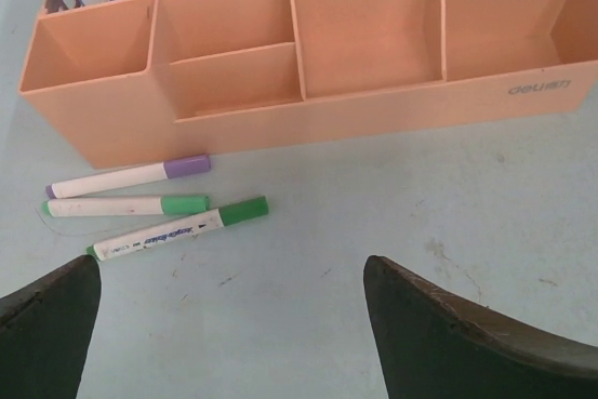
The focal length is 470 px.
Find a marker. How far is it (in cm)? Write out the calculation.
Pixel: (182, 168)
Endpoints: (46, 192), (210, 162)
Size in pixels = sqrt((210 - 46)^2 + (192 - 162)^2) = 167 px
Real size ≈ 12.3 cm
Depth = focal length * real size / size in pixels = 470 * 12.3 / 167 = 34.6 cm
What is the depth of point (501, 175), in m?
0.272
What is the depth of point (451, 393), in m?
0.091
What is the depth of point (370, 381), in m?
0.242
